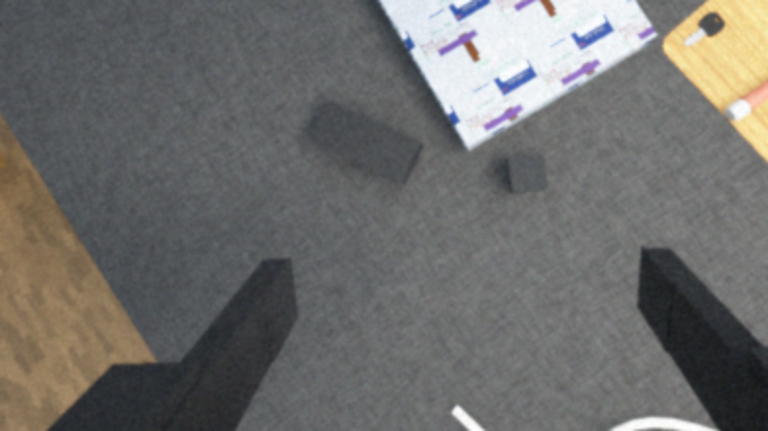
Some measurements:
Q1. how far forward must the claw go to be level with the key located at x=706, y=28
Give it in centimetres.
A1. 28.8

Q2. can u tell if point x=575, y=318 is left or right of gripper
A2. right

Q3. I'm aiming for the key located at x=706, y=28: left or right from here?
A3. right

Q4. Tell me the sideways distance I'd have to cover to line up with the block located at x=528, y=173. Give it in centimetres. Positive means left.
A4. -5.2

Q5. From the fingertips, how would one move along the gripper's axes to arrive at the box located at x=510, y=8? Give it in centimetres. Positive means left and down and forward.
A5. -4.0, -9.0, 27.2

